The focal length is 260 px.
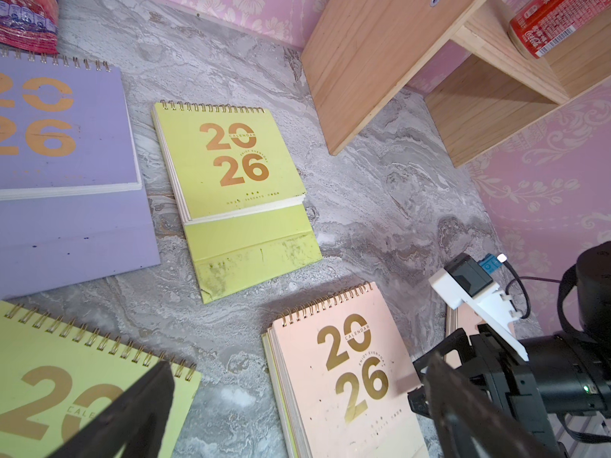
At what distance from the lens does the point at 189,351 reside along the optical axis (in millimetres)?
229

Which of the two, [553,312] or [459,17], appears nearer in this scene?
[459,17]

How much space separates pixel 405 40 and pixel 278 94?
196 mm

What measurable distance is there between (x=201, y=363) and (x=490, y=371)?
249 millimetres

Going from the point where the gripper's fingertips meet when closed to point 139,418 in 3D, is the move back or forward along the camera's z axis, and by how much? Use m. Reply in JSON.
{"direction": "back", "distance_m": 0.021}

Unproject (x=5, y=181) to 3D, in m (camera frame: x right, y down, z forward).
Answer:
(-0.234, -0.035, 0.194)

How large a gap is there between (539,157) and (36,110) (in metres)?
0.879

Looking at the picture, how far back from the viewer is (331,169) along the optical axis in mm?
408

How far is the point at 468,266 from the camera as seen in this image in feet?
0.806

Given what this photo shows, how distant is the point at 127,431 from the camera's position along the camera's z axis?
0.070 metres

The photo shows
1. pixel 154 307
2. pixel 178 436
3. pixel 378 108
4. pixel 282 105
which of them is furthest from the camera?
pixel 282 105

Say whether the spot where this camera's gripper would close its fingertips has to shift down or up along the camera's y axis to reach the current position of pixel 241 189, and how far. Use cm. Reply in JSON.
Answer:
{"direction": "up", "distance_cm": 9.3}

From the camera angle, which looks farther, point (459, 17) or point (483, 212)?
point (483, 212)

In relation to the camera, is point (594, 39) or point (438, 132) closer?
point (594, 39)

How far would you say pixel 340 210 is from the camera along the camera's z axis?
38.5cm

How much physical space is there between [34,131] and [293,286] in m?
0.276

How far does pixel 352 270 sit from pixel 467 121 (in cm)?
48.5

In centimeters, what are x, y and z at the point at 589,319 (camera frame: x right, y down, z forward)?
(23.0, 6.8, 21.3)

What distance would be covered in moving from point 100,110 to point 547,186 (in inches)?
33.02

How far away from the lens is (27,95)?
22.1cm

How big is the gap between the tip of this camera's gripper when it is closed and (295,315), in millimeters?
169

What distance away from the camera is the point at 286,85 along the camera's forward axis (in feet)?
1.395

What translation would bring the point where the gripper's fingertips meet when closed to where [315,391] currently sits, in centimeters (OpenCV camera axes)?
(1.1, 9.0, 14.2)

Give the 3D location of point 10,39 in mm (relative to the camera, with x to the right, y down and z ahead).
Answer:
(-274, -165, 230)

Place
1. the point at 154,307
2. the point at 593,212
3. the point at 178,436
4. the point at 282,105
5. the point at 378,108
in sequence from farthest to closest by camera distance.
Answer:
the point at 593,212, the point at 282,105, the point at 378,108, the point at 154,307, the point at 178,436

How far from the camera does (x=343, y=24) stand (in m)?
0.373

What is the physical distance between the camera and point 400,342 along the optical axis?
30.8cm
